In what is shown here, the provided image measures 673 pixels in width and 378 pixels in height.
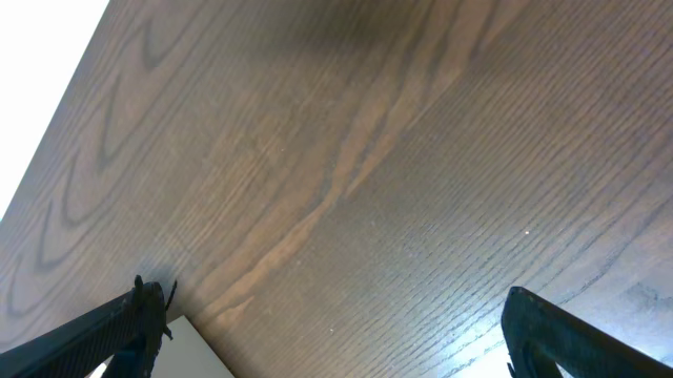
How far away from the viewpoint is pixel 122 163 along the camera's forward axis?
1.284 feet

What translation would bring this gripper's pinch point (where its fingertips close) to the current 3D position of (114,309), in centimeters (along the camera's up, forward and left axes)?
(0.8, -1.9, 4.9)

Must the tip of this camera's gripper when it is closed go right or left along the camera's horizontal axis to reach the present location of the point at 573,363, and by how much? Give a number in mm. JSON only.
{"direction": "right", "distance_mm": 49}

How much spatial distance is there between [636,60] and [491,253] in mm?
154

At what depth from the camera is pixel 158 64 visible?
0.36m

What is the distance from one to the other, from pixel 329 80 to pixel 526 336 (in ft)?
0.81

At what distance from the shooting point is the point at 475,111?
250 mm

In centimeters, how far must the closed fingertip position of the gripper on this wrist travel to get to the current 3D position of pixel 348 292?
21.2

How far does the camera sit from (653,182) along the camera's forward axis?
0.21 m

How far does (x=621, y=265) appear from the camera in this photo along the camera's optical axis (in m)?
0.22

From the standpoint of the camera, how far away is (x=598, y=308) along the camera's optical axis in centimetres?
23.0

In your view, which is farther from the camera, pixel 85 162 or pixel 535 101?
pixel 85 162

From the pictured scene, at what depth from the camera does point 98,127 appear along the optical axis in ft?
1.32

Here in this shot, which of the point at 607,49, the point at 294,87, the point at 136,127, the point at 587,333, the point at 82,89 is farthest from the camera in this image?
the point at 82,89

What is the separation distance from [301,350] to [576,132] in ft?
0.94

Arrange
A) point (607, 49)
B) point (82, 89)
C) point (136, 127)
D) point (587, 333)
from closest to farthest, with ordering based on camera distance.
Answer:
point (587, 333) → point (607, 49) → point (136, 127) → point (82, 89)

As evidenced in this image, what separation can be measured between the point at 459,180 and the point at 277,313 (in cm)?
20.8

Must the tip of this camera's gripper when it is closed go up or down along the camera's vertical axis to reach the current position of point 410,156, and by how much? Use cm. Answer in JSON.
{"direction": "up", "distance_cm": 5.9}

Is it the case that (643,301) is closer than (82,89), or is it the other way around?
(643,301)

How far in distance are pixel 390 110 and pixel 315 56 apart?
8.2cm

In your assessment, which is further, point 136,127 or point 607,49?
point 136,127

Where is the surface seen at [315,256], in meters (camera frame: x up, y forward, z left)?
(-0.062, 0.308, 0.016)

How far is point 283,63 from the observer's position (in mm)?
305

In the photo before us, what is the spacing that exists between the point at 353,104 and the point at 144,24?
0.26 m

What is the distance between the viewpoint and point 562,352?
0.235 ft

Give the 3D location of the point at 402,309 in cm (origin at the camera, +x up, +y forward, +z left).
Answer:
(-10.1, 28.1, -5.7)

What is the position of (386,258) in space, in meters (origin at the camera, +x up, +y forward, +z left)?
(-0.059, 0.283, -0.044)
